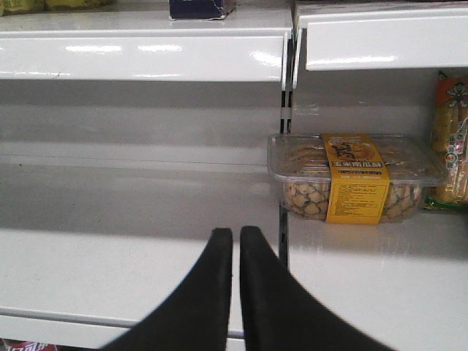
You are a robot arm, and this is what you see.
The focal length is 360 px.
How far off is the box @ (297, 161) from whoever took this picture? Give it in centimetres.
52.1 centimetres
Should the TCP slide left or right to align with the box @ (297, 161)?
right
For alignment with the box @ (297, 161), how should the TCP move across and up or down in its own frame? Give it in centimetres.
right by 9.7 centimetres and down by 11.1 centimetres
